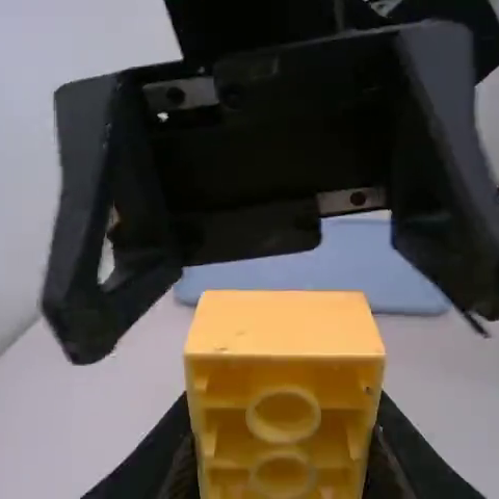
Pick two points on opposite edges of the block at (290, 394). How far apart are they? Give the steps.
Physical size ~ 3.2 cm
Endpoints: (187, 394), (379, 394)
Size in pixels = 379 - 187 = 192 px
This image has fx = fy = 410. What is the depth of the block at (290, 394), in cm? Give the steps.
Distance = focal length * physical size / size in pixels = 410 * 3.2 / 192 = 6.8 cm
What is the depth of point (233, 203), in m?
0.14
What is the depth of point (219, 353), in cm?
6.4
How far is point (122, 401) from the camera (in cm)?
42.3
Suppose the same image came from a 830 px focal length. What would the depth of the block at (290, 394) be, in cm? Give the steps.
Distance = focal length * physical size / size in pixels = 830 * 3.2 / 192 = 13.8 cm
